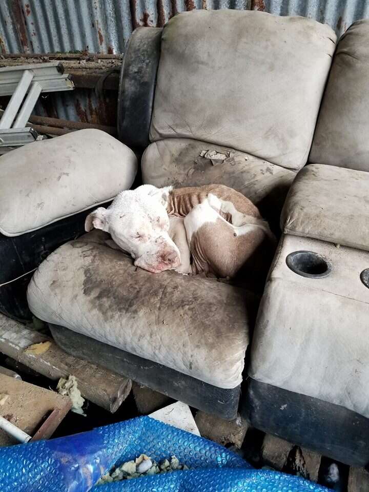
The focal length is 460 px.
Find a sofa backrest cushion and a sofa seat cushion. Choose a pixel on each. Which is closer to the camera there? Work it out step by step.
Sofa backrest cushion: at (242, 82), depth ≈ 149.8 cm
Sofa seat cushion: at (146, 310), depth ≈ 111.5 cm
Comparison: 111.5 < 149.8
Closer to the camera: sofa seat cushion
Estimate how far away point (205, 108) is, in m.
1.56
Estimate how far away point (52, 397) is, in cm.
120.9
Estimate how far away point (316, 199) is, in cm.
111.7
